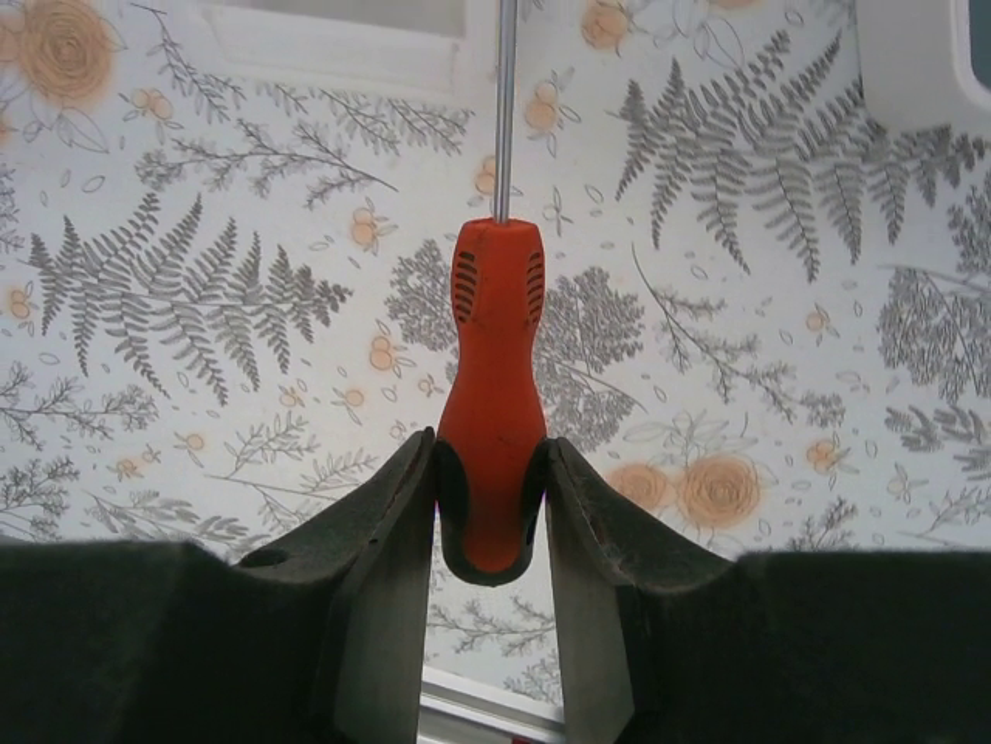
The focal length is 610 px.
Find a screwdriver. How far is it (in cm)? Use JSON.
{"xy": [493, 355], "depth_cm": 12.3}
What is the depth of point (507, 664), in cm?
33.3
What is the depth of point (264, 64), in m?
0.25
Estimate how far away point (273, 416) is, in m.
0.31
